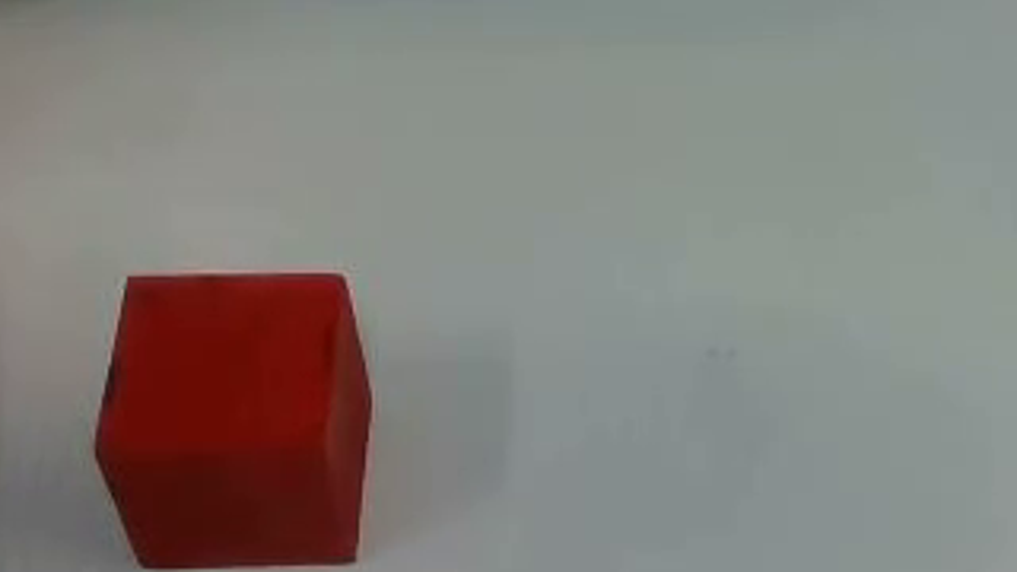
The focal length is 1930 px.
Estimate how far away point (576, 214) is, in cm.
51.1
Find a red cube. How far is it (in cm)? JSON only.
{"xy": [230, 446], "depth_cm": 40.1}
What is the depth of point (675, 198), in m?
0.51
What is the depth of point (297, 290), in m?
0.43
